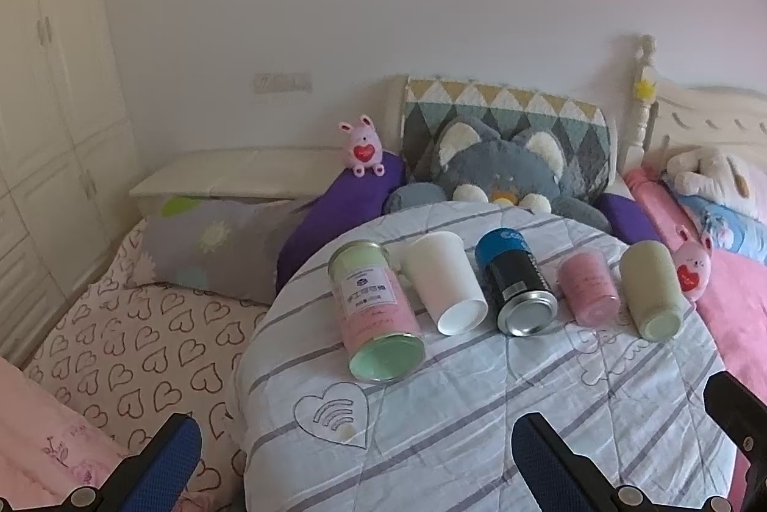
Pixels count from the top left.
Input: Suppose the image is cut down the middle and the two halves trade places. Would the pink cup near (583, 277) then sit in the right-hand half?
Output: No
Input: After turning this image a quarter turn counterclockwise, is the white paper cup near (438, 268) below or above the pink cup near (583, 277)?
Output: Below
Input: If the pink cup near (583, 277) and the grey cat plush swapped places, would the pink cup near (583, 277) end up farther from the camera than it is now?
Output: Yes
